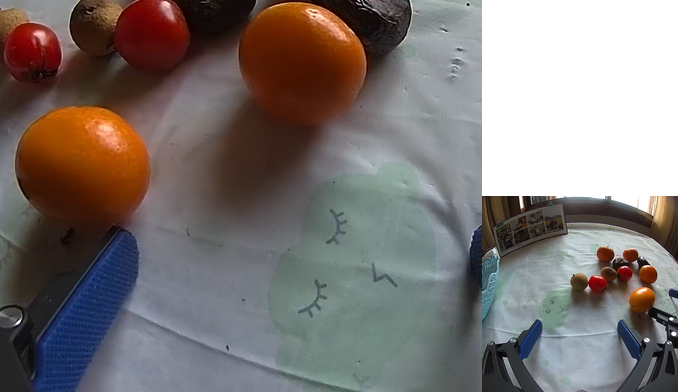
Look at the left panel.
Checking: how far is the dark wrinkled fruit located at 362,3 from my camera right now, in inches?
4.7 inches

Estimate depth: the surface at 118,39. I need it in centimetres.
13.9 centimetres

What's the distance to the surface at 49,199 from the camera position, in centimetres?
10.6 centimetres

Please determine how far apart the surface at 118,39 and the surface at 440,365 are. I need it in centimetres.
15.1 centimetres

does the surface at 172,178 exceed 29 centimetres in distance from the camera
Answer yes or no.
No

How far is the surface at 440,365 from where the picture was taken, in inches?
3.8 inches

